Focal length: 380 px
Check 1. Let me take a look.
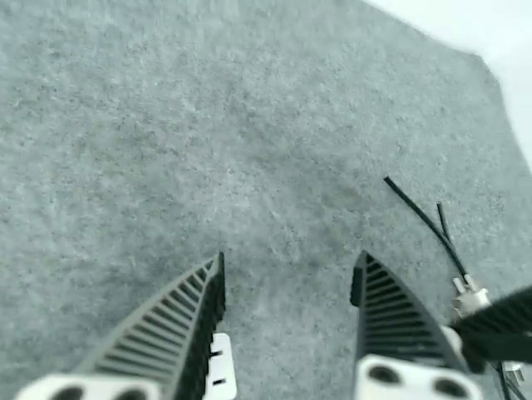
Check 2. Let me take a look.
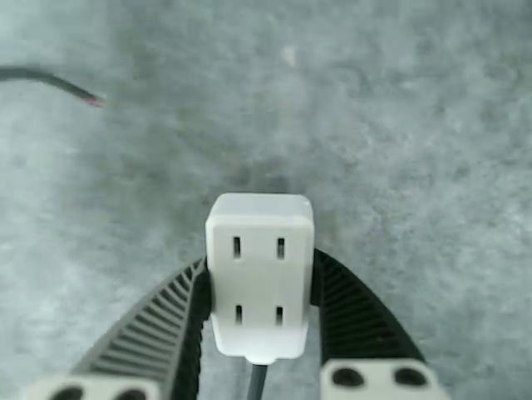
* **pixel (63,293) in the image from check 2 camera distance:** 164mm.
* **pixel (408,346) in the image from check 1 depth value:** 83mm.
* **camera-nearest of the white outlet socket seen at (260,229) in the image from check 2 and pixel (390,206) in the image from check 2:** The white outlet socket seen at (260,229) in the image from check 2.
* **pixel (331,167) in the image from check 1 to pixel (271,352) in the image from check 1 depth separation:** 40mm.
